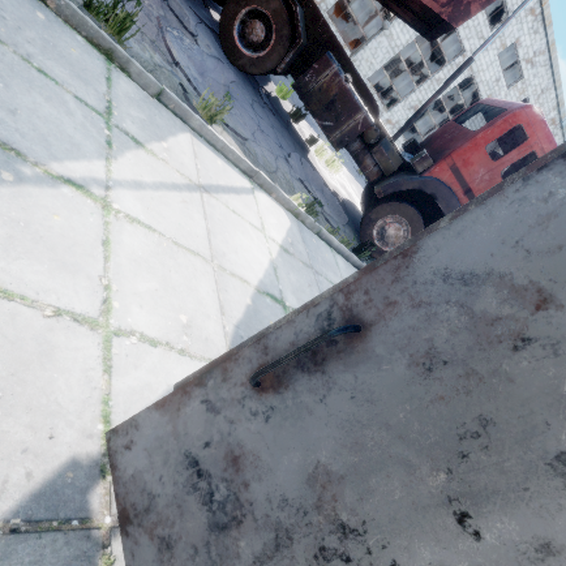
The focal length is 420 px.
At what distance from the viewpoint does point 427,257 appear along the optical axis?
3.96 ft

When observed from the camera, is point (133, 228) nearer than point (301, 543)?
No

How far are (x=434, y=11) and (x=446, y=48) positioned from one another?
39.0m

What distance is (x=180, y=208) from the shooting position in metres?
3.67

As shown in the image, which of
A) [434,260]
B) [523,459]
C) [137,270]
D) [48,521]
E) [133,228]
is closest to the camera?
[523,459]

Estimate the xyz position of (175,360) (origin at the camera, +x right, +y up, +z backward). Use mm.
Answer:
(-675, -496, -2591)

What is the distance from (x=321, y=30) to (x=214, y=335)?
6.97 meters

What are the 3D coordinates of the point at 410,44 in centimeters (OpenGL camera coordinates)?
(1231, 2278, -4239)

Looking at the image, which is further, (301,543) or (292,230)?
(292,230)

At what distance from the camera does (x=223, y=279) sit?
3.60m

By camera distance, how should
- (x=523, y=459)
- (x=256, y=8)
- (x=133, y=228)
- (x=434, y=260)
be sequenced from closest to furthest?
(x=523, y=459)
(x=434, y=260)
(x=133, y=228)
(x=256, y=8)

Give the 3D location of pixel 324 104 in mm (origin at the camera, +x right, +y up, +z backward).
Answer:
(717, 3060, -7553)

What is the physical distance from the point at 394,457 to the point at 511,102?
8709mm

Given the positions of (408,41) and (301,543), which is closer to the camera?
(301,543)

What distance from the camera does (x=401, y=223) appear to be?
841 centimetres

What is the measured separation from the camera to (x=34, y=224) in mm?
2308

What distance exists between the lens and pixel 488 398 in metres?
1.03

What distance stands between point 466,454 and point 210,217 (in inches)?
134

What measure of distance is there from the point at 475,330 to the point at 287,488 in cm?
74

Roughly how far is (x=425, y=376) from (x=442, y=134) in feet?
30.5

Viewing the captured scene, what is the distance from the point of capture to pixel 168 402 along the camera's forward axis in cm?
165

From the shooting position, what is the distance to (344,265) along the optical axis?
7.03m

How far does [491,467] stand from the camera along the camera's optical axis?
99 cm
